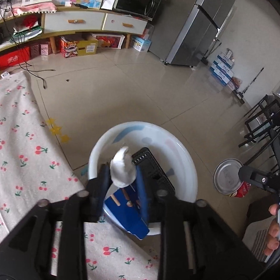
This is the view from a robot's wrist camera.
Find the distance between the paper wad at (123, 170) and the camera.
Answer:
4.6 inches
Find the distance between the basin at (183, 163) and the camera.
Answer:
9.8 inches
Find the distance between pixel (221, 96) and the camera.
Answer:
62.2 inches
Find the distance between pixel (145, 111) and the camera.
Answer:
28.3 inches
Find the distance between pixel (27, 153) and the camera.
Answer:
4.8 inches
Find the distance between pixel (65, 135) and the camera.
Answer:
18.5 inches
